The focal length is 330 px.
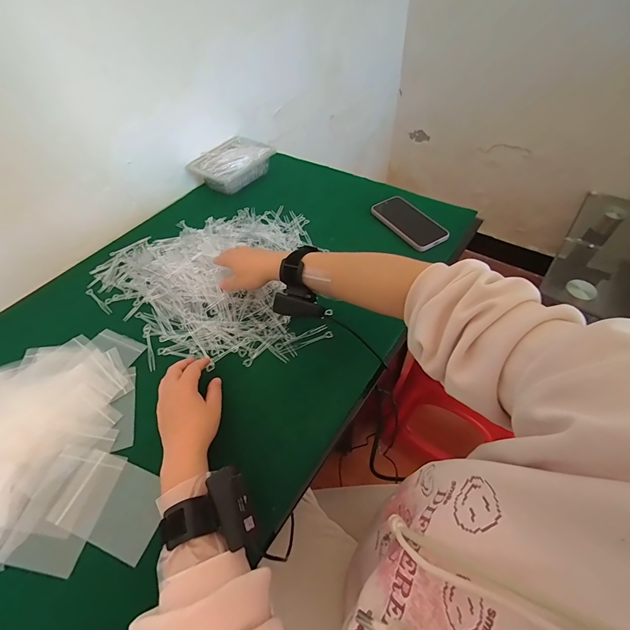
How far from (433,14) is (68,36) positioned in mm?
1129

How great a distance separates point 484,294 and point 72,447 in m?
0.502

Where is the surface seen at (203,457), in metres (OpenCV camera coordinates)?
(-0.124, 0.159, 0.369)

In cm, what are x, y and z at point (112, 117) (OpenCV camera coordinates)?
(-37.0, -36.1, 60.5)

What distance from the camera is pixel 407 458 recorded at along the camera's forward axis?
0.981 m

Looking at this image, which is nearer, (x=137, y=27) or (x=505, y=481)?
(x=505, y=481)

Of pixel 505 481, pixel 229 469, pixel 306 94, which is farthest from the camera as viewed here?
pixel 306 94

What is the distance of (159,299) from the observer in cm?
56.4

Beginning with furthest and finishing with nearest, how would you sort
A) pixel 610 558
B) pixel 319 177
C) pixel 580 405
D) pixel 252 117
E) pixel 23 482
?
pixel 252 117
pixel 319 177
pixel 23 482
pixel 580 405
pixel 610 558

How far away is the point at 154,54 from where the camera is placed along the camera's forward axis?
2.044ft

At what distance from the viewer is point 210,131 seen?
30.85 inches

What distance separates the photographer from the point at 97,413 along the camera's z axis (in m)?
0.442

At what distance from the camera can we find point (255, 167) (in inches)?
29.79

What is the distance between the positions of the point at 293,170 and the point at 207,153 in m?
0.203

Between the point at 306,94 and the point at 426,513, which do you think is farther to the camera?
the point at 306,94

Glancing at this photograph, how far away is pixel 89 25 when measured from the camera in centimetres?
52.2

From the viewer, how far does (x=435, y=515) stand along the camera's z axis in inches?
10.63

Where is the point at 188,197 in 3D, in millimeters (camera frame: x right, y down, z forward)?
(-297, -277, 778)

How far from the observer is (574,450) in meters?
0.197

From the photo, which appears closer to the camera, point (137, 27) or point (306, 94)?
point (137, 27)

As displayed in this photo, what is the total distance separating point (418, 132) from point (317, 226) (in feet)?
3.090

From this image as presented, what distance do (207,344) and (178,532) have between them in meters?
0.255

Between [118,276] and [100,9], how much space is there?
16.73 inches
